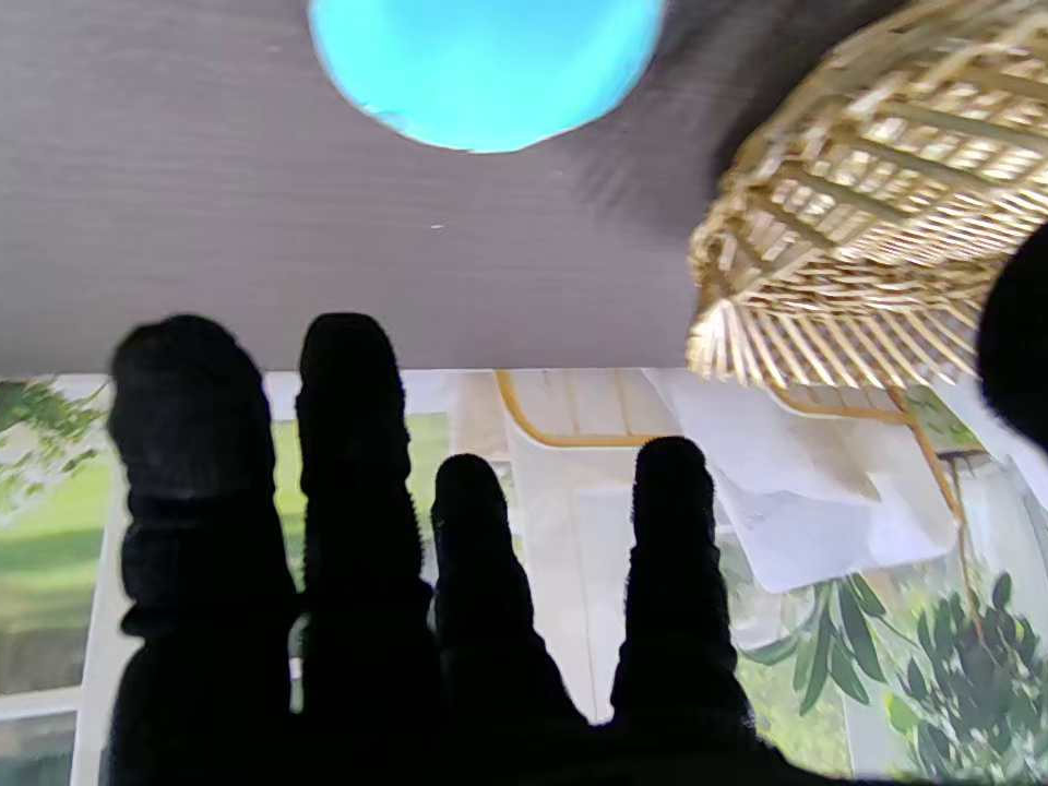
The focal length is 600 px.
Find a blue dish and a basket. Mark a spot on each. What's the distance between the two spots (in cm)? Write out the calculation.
Blue dish: at (484, 64), depth ≈ 15.8 cm
Basket: at (904, 209), depth ≈ 14.7 cm
Gap across the image ≈ 11.2 cm
Depth gap = 15.8 - 14.7 = 1.1 cm
Straight-line distance = √(gap across the image² + depth gap²) = √(11.2² + 1.1²) = 11.3 cm
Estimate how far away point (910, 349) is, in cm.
33.0
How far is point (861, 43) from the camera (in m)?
0.172
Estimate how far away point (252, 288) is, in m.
0.317
